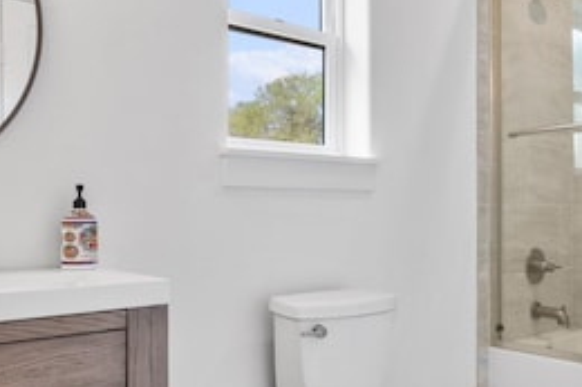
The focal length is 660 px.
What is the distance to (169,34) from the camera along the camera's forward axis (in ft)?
5.61

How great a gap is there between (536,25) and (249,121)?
1356 millimetres

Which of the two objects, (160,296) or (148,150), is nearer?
(160,296)

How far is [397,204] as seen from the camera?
2.27 metres

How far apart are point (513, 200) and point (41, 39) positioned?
1.90m

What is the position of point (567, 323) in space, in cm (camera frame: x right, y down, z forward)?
(109, 52, 260)

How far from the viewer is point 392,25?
228 cm

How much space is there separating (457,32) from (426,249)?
83 cm

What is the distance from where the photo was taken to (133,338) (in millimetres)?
1173

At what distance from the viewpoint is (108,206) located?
5.21 feet

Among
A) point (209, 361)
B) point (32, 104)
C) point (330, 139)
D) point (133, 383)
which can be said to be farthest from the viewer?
point (330, 139)

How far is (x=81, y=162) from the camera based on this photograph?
1.55 m

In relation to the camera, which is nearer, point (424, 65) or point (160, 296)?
point (160, 296)

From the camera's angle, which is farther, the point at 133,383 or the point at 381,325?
the point at 381,325

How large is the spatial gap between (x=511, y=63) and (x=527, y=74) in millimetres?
78

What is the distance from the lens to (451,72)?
97.1 inches

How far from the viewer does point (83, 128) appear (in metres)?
1.56

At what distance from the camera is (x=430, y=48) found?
2400 millimetres

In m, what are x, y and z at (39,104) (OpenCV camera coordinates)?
(-0.57, -0.20, 1.49)

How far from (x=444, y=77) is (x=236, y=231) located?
1082 millimetres

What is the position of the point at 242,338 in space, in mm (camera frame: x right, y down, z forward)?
(-135, 410, 1836)

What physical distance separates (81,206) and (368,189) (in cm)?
99

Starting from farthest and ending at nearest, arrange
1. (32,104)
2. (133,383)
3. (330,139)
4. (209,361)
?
(330,139) > (209,361) > (32,104) > (133,383)
